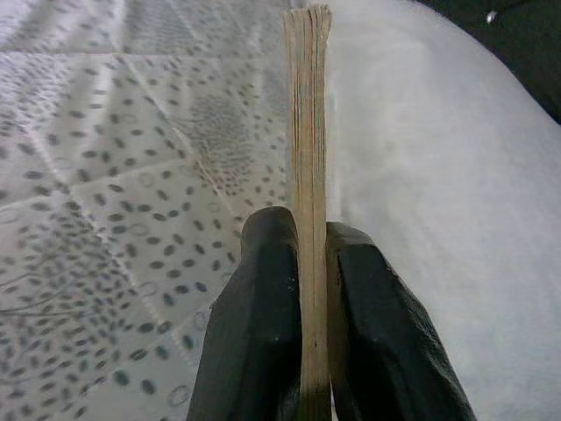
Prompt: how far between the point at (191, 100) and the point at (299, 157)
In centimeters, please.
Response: roughly 23.9 centimetres

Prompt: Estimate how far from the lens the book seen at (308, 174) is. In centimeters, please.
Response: roughly 10.2 centimetres

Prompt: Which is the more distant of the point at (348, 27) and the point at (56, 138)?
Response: the point at (348, 27)

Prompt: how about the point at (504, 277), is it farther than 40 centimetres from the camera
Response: no

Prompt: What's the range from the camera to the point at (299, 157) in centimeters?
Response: roughly 10.5 centimetres

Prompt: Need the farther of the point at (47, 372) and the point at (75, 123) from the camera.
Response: the point at (75, 123)

